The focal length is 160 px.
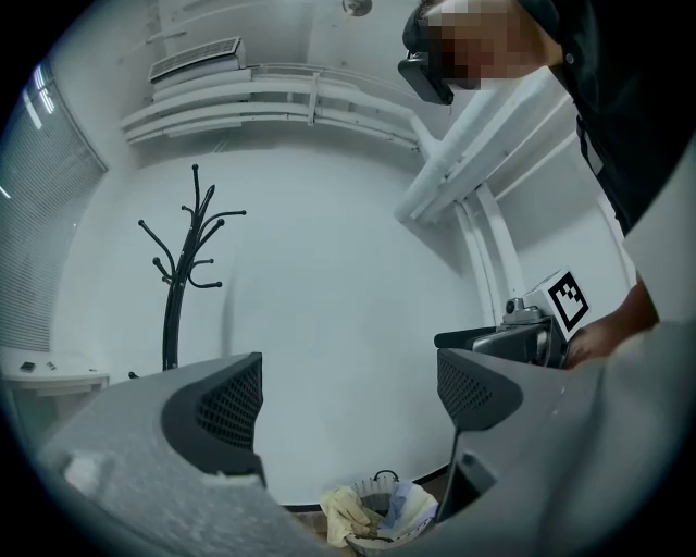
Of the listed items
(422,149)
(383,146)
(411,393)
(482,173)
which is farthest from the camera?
(383,146)

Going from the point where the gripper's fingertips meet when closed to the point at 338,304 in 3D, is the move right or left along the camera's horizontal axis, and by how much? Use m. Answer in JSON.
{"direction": "left", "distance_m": 0.068}

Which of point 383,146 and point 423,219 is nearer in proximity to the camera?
point 423,219

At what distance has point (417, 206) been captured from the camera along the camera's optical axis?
40.53 inches

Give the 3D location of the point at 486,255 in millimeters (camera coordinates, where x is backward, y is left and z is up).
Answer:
(-770, -775, 103)

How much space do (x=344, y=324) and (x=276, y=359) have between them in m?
0.392

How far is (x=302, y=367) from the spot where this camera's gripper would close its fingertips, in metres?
0.799

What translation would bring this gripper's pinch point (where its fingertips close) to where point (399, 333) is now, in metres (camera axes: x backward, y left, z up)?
(-0.807, -0.287, -0.303)

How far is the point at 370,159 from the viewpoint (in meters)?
1.348

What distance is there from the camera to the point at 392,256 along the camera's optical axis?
106.2cm

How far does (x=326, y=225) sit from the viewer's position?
1.021 meters

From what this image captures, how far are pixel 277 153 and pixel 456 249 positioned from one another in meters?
1.698

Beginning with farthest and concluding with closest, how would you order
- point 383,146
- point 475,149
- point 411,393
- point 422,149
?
point 383,146, point 422,149, point 411,393, point 475,149

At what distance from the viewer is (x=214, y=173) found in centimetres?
95.8

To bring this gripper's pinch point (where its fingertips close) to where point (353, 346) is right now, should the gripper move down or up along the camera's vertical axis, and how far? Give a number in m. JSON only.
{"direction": "down", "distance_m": 0.340}

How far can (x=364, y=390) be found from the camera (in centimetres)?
77.5

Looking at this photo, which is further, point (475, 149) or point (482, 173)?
point (482, 173)

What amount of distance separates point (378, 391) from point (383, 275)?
0.676m

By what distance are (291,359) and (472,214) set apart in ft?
4.344

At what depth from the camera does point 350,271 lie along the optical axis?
962 mm

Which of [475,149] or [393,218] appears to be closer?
[475,149]

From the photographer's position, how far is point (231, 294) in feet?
2.502

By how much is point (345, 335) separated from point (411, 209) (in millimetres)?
926

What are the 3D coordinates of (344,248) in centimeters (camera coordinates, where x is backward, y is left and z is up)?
(-99.7, 3.4, 15.2)

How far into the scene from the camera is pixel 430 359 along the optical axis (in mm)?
909

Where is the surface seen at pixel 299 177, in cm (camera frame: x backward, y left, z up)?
(-109.8, 37.4, 71.3)

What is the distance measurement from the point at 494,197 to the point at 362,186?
36.11 inches
